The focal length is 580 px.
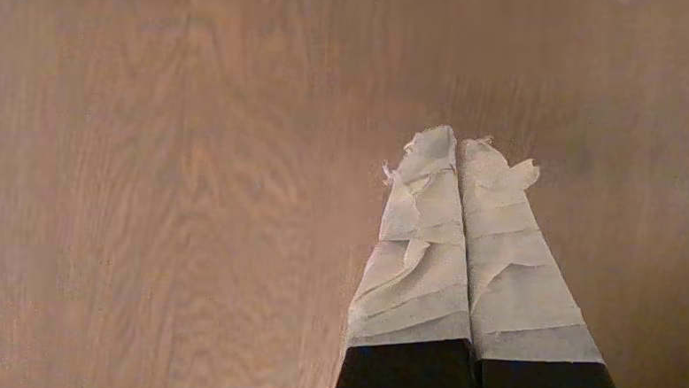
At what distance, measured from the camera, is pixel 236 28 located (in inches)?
22.88

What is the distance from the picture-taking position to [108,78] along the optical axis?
1.983ft

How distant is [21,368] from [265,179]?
1.124 ft

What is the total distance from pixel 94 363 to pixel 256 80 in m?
0.350

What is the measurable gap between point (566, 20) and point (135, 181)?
1.517 feet

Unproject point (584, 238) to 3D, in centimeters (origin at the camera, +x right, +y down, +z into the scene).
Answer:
(23.9, 4.5, 55.5)

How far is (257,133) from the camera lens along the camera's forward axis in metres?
0.589

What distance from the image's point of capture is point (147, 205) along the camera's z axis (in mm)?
613

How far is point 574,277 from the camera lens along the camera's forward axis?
1.839 feet

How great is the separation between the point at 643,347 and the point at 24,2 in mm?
721

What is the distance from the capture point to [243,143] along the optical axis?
1.942ft

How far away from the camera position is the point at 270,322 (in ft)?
1.997

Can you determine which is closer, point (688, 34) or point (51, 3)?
point (688, 34)

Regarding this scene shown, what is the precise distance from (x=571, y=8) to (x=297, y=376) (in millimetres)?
465

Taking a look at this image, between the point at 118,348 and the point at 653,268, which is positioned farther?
the point at 118,348

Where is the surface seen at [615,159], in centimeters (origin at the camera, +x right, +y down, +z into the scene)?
(26.7, -3.4, 54.4)

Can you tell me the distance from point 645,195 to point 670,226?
4.1 centimetres

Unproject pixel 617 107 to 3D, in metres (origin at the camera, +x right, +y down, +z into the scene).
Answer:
(0.268, -0.085, 0.539)

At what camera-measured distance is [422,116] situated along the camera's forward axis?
22.22 inches

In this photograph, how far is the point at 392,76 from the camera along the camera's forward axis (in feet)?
1.855
